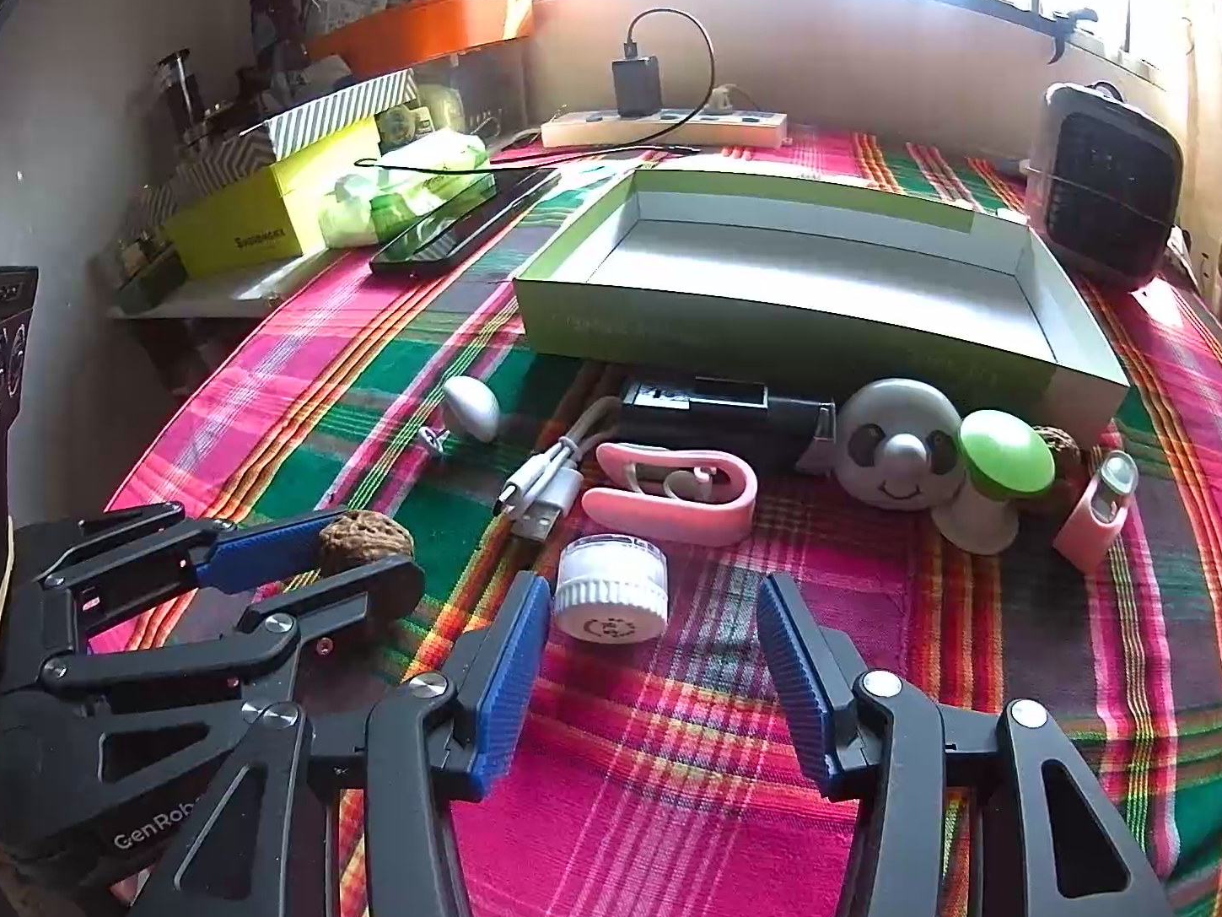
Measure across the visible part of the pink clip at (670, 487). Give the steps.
Real size ≈ 2.5 cm
Opposite edges: (664, 539), (675, 451)
Apparent size = √((675 − 664)² + (539 − 451)²) = 89 px
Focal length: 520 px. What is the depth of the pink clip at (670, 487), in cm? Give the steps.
Depth = focal length × real size / apparent size = 520 × 2.5 / 89 = 14.6 cm
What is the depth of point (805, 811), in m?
0.094
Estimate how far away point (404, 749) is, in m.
0.060
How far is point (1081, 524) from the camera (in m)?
0.116
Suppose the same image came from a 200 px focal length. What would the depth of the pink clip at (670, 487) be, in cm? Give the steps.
Depth = focal length × real size / apparent size = 200 × 2.5 / 89 = 5.6 cm
